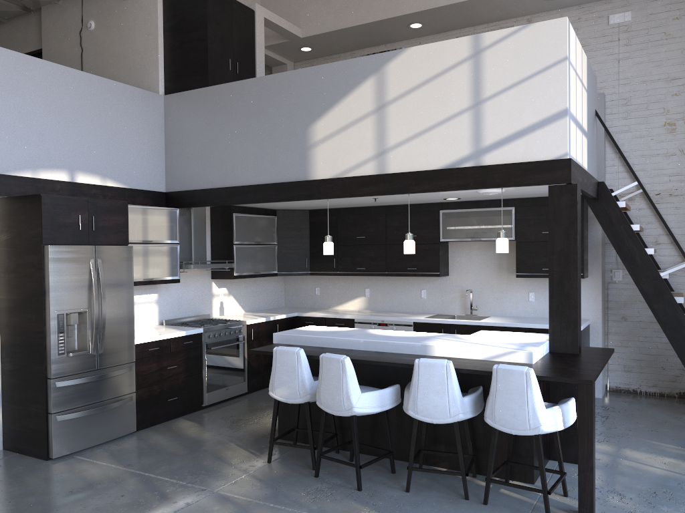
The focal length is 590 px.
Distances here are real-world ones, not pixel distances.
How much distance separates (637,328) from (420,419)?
401 cm

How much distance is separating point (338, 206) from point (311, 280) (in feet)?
4.43

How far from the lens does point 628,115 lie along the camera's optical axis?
6855mm

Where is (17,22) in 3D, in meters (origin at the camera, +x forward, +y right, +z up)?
(8.19, -4.49, 3.37)

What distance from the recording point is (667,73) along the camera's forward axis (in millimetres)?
6653

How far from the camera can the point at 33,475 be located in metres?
4.54

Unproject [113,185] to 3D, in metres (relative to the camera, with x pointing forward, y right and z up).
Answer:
(6.15, -2.38, 0.83)

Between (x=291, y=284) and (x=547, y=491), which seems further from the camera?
(x=291, y=284)

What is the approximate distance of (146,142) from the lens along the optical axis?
6537mm

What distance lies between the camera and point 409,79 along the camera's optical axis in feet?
17.3

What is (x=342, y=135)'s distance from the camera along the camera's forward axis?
5619 mm

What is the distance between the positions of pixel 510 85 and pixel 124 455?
4.43 meters

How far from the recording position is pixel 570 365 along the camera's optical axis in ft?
13.7

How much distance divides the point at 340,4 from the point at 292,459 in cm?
579

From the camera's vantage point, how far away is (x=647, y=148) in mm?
6766

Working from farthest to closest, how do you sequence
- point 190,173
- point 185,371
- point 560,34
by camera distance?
point 190,173
point 185,371
point 560,34

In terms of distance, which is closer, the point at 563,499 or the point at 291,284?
the point at 563,499

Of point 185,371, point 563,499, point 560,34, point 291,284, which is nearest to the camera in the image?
point 563,499

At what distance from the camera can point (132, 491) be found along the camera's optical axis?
421 cm

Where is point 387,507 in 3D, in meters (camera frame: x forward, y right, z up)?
(3.89, 0.30, -1.59)

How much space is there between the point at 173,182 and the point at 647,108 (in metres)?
5.45

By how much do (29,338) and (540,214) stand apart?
17.3 feet
